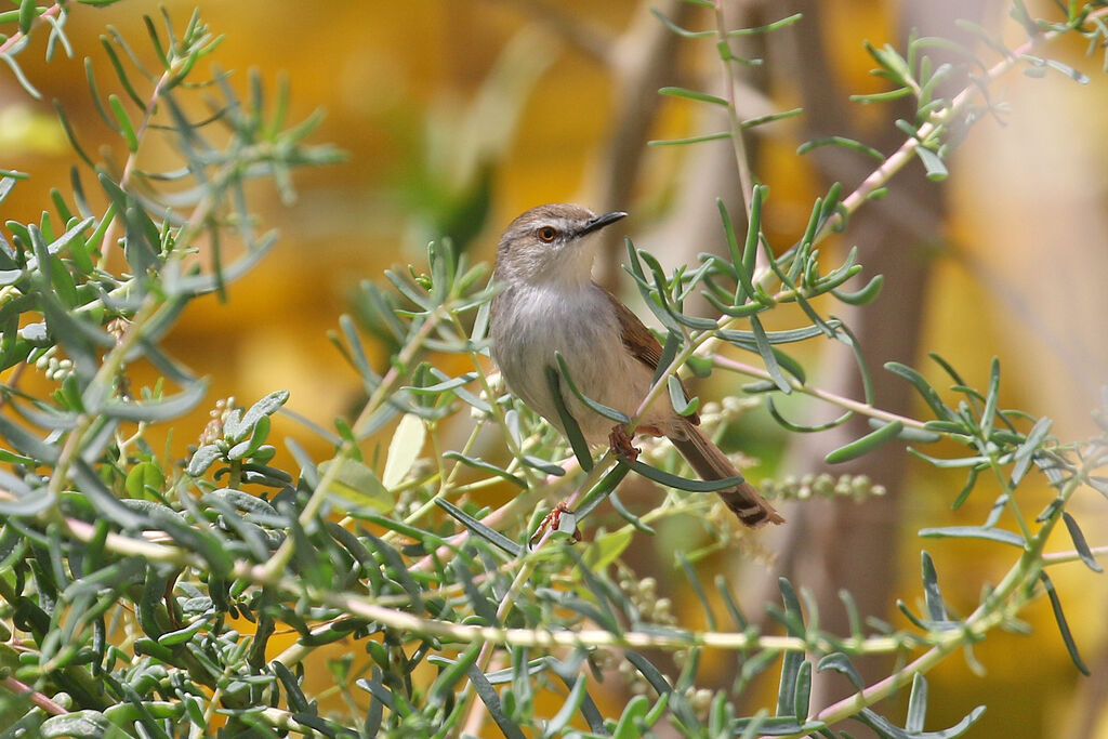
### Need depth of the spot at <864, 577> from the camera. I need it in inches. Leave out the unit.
17.8

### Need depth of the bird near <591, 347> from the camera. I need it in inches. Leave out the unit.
13.2

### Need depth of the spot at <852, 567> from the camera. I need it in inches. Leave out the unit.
17.8

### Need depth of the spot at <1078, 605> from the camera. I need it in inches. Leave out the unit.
19.2

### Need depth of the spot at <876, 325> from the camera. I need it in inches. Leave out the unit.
18.0

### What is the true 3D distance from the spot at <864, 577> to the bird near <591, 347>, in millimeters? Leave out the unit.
153

